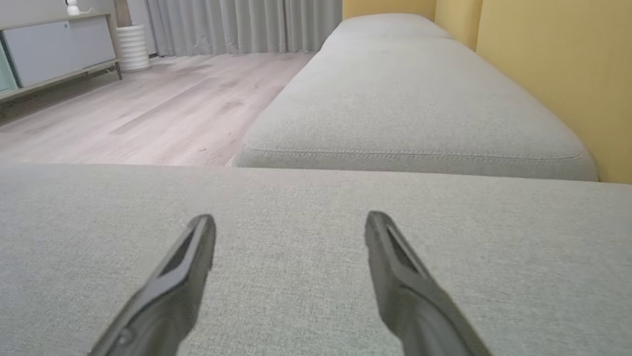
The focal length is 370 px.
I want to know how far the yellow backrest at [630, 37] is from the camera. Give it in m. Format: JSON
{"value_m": 0.535}
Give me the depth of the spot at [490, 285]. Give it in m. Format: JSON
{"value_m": 0.238}
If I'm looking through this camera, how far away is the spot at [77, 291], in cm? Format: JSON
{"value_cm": 23.2}
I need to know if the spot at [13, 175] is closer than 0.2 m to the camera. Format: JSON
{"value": false}
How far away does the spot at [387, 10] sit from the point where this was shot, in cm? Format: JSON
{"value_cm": 260.7}
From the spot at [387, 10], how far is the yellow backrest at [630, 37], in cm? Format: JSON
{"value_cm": 227.5}
